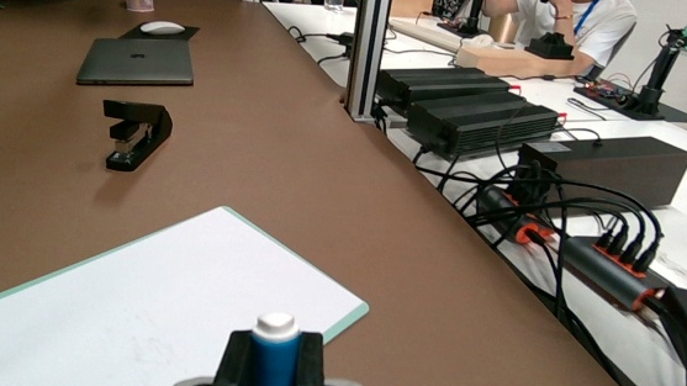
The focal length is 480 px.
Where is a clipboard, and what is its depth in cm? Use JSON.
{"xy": [136, 320], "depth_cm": 39.6}
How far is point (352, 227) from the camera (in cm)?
55.0
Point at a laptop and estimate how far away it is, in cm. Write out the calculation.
Pixel: (114, 61)
Edge pixels: (84, 61), (190, 61)
Span in pixels = 190 - 84 = 106 px
Actual span ≈ 20.9 cm
Depth = focal length · actual span / span in pixels = 480 · 20.9 / 106 = 94.6 cm
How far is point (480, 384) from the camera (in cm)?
37.6
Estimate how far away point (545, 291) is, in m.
0.491
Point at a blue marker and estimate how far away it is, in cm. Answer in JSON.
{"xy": [275, 332], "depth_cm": 14.1}
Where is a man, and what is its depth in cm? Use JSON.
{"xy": [591, 14], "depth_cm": 178.2}
